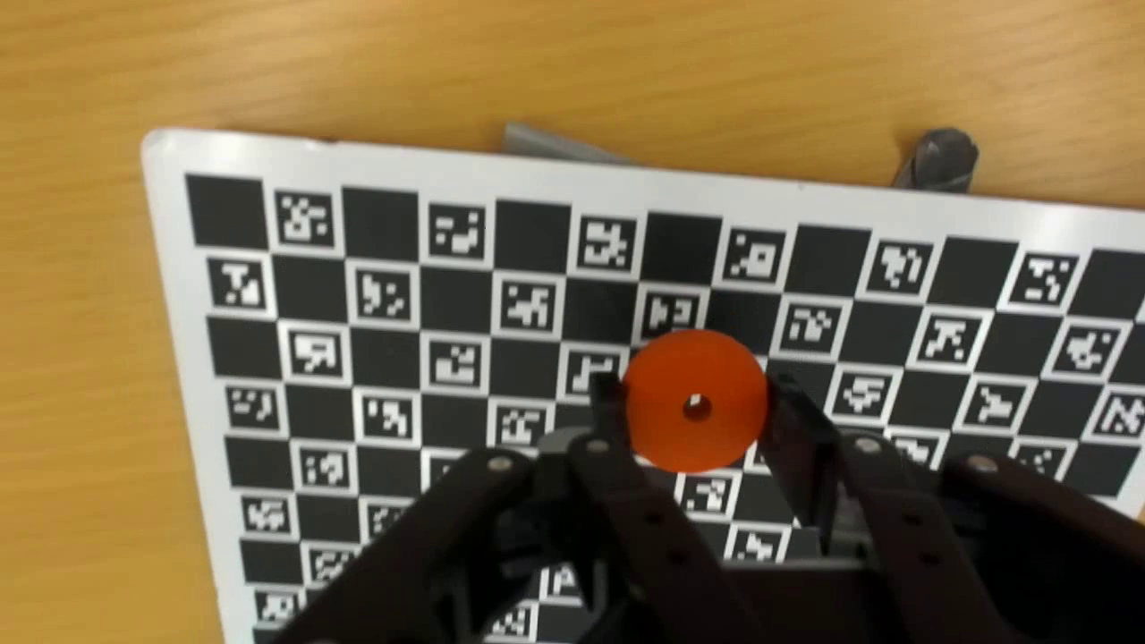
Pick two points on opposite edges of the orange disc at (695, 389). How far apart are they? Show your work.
Real size ≈ 3.4 cm
Opposite edges: (691, 330), (702, 470)
Size in the image = √((702 − 691)² + (470 − 330)²) = 140 px
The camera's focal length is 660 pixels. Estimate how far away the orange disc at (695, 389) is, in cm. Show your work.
Depth = focal length × real size ÷ size in the image = 660 × 3.4 ÷ 140 = 16.0 cm
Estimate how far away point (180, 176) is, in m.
0.168
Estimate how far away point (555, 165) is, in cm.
16.6
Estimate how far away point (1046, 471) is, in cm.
20.4
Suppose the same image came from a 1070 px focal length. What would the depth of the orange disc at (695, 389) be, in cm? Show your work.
Depth = focal length × real size ÷ size in the image = 1070 × 3.4 ÷ 140 = 26.0 cm
